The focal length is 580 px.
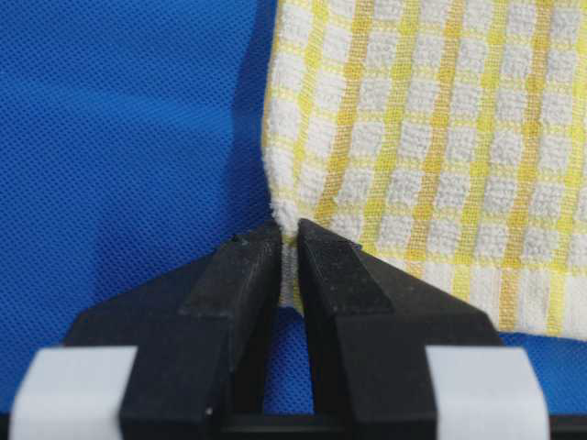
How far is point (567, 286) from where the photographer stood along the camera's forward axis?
0.158 metres

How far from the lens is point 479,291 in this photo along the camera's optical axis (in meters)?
0.157

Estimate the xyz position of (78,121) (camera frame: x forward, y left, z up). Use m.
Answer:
(0.162, 0.057, 0.026)

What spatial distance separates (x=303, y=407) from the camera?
16.1 centimetres

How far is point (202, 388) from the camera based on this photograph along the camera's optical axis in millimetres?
68

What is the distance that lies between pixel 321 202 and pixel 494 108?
0.180 feet

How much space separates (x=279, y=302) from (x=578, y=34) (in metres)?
0.111

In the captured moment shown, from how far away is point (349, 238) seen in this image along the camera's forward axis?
0.156 meters

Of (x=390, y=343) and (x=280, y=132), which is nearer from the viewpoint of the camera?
(x=390, y=343)

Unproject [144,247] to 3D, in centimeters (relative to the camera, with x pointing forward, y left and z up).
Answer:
(16.1, 3.8, -0.9)

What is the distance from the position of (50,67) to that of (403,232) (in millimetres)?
107

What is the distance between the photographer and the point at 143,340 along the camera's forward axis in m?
0.076

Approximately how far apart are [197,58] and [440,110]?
6.9 centimetres

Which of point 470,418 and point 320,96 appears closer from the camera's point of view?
point 470,418

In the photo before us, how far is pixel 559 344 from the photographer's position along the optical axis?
0.166 metres

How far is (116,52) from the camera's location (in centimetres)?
16.3

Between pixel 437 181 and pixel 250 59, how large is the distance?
6.2cm

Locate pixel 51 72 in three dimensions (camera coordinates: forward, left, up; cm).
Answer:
(16.2, 6.4, 4.0)

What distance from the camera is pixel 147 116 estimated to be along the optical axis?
0.162 meters

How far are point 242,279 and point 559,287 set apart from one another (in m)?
0.100

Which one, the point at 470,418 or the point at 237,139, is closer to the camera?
the point at 470,418
